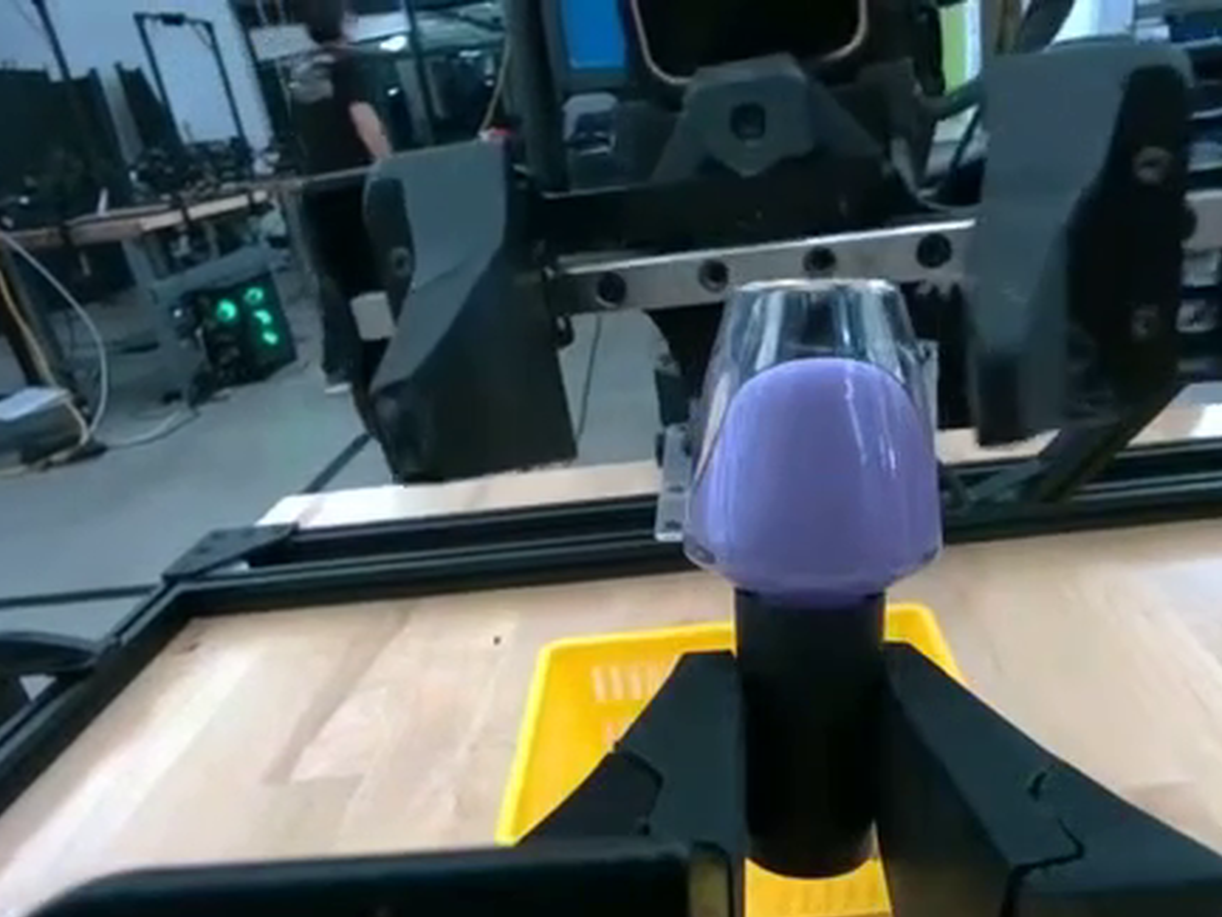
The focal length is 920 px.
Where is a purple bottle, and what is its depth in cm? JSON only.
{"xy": [817, 469], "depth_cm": 7.5}
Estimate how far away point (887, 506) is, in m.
0.076
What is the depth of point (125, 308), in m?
4.197
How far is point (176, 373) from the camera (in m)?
4.092
